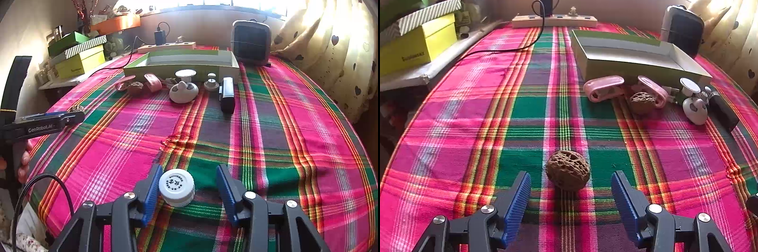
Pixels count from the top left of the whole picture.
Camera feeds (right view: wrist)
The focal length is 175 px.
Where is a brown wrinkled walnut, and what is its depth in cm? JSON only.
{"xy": [568, 170], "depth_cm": 10.8}
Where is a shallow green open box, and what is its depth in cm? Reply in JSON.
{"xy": [630, 56], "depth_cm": 30.3}
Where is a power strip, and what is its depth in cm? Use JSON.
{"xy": [554, 21], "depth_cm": 43.3}
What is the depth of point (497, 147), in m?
0.147
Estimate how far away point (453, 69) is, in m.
0.250
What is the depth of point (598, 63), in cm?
20.0
